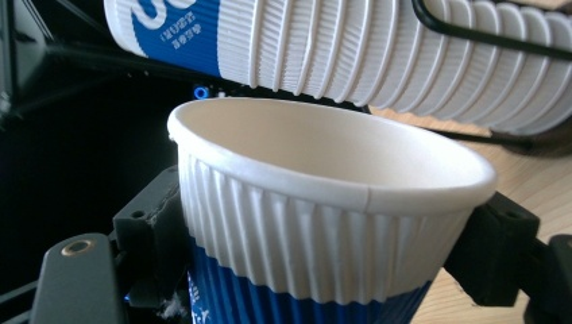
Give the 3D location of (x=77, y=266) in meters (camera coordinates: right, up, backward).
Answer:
(-0.039, -0.020, -0.054)

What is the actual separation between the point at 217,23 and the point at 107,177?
156.1cm

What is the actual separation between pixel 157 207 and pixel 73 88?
1.66m

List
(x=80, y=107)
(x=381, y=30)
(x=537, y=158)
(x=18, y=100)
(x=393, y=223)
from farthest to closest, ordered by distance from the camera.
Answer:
(x=80, y=107) > (x=18, y=100) > (x=537, y=158) > (x=381, y=30) > (x=393, y=223)

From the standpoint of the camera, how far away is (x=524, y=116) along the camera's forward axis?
0.619 feet

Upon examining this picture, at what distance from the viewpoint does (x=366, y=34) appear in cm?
16.3

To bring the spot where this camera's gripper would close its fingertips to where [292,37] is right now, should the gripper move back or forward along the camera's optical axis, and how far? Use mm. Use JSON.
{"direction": "forward", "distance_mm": 54}

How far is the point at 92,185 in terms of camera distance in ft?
4.76

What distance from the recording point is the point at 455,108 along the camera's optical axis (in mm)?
191

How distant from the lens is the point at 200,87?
145.3cm

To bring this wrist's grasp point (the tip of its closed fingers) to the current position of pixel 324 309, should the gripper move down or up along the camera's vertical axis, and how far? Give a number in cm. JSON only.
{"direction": "down", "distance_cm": 2.2}

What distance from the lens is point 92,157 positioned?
144.3 centimetres

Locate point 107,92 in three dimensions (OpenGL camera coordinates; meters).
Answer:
(-0.899, 0.350, -1.473)

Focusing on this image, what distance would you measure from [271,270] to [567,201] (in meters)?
0.23

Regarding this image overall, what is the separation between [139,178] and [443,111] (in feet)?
5.12

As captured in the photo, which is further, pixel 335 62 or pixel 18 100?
pixel 18 100

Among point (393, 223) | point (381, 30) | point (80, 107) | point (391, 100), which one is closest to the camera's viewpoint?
point (393, 223)

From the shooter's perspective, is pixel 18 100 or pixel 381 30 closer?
pixel 381 30

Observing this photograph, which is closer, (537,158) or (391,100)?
(391,100)

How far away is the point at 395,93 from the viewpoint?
184 mm

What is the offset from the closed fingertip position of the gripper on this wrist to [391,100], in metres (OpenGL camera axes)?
(0.060, 0.046, -0.077)

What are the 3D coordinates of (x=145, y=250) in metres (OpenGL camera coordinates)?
(-0.031, -0.020, -0.065)

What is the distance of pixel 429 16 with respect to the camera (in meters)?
0.16

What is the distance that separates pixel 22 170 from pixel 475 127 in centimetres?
166.0

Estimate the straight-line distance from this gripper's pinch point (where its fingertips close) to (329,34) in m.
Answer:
0.10

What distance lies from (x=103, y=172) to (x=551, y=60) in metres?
1.68

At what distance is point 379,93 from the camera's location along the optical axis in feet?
0.61
